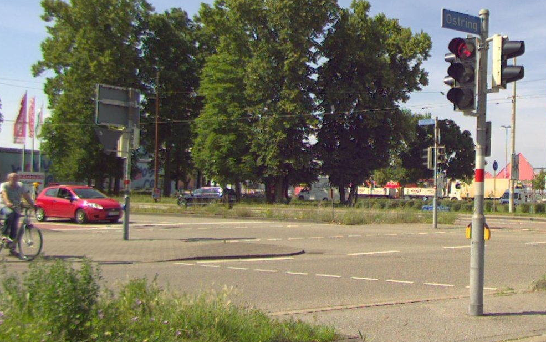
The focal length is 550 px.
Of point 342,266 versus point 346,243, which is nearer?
point 342,266

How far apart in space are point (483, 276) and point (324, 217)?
14948 mm

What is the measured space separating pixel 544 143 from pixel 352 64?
1848 centimetres

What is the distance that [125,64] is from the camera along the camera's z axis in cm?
7045

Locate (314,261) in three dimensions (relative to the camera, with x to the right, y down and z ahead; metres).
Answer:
(0.85, 1.76, 11.05)

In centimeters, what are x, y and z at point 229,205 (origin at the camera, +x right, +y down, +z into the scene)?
(-244, 190, 3257)

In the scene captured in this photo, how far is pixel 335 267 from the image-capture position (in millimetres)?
10089

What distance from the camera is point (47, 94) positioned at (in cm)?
6897

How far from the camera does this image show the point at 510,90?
33.8 m

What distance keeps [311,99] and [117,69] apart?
24.9 m

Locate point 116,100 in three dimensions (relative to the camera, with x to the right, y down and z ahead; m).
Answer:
(-4.50, -1.97, 17.19)

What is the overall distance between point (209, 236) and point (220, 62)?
37.3 m

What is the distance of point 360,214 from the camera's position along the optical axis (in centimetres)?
2402

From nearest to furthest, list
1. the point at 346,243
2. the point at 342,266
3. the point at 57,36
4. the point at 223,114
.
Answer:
the point at 342,266 < the point at 346,243 < the point at 223,114 < the point at 57,36

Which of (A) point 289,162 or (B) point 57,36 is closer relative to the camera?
(A) point 289,162

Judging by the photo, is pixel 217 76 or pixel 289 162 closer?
pixel 289 162

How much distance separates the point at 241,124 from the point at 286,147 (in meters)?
4.26

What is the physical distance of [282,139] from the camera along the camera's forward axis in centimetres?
4835

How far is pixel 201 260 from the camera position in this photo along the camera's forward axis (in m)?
11.5

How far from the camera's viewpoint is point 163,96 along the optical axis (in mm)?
62121

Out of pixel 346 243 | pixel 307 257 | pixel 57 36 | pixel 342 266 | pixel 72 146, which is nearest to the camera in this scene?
pixel 342 266

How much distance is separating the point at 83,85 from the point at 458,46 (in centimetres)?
5937

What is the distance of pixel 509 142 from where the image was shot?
3364 cm
